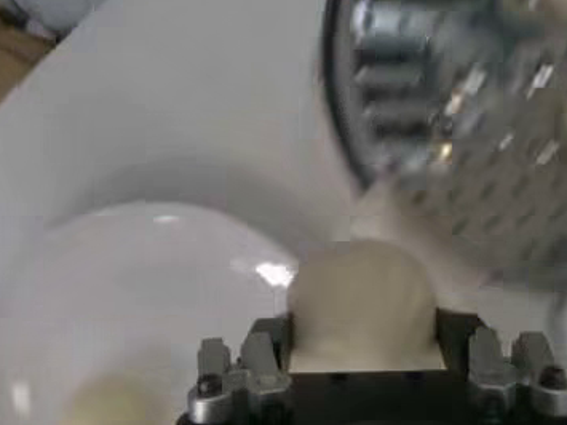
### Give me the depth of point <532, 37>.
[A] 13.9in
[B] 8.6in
A

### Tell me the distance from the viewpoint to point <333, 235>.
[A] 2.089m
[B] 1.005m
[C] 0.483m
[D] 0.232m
C

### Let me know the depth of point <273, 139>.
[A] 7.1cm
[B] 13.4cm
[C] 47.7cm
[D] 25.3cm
C

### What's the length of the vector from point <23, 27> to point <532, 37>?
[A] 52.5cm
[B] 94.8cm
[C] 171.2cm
B

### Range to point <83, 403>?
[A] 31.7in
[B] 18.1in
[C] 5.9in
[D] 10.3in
B

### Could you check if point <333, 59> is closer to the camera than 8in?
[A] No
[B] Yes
A

